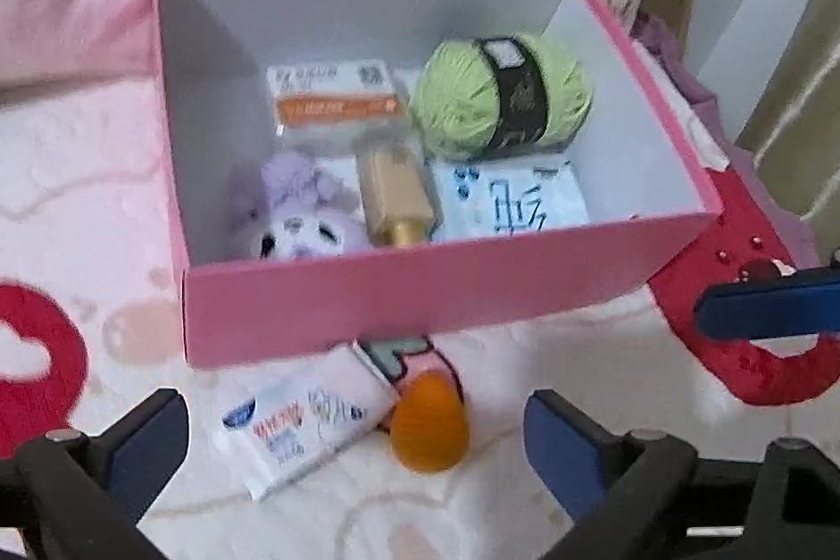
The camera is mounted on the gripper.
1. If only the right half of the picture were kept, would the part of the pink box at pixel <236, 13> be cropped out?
Yes.
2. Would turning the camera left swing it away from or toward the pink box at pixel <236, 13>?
Toward.
